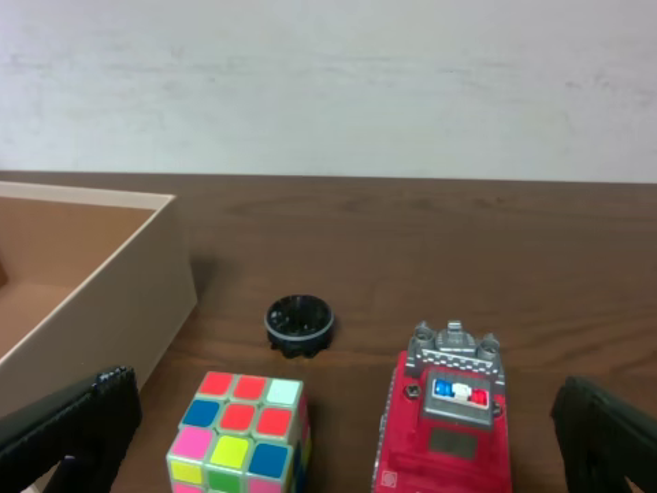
distance from camera to the surface at 549,108 (mm)? A rough figure will do. ~564 mm
Work out how far the surface at 546,262 is from the camera's viewpoint. In mm, please. A rough figure will do. ~440 mm
Identify the one closer to the camera: the surface at 248,374 or the surface at 216,108. The surface at 248,374
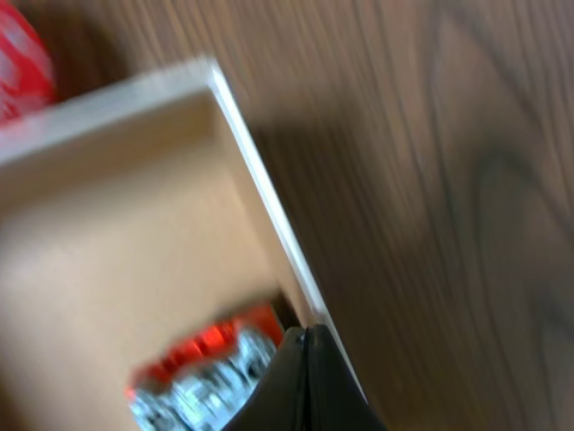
distance from camera to the surface at 499,346 (mm)? A rough figure will do. ~232 mm
Work out how far the surface at 439,247 is from the camera's viewpoint. In mm, please. A rough figure will do. ~219 mm
Identify the one closer to the camera: the surface at 133,83 or the surface at 420,362. The surface at 133,83
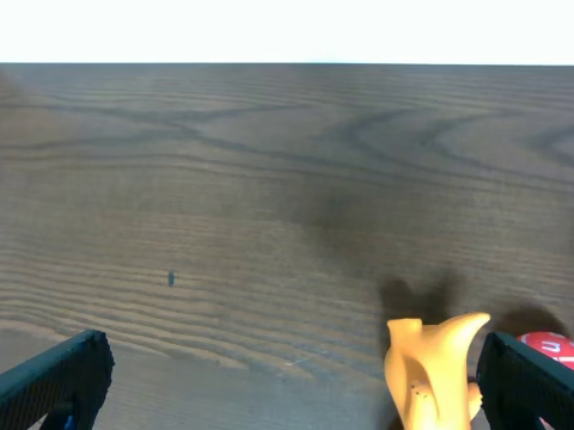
distance from camera to the surface at 89,219 (mm)? A rough figure will do. ~433 mm
Work out how far the surface at 493,94 is from the camera's viewpoint. In mm, please. A rough figure will do. ~419 mm
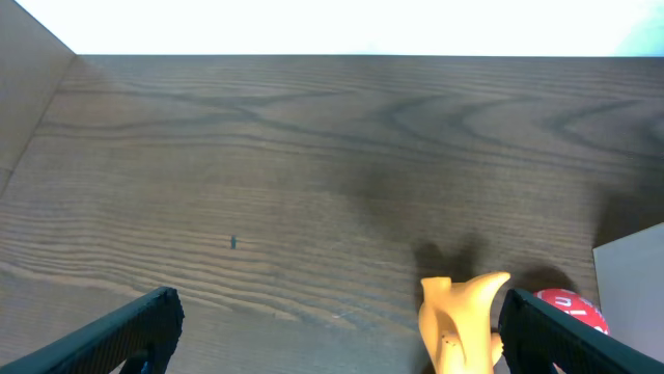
distance from camera to the surface at 583,36 (mm)? A rough figure will do. ~394 mm
Work out how far the surface at 541,359 is from the camera's viewpoint. In mm, please. A rough figure will do. ~73 mm
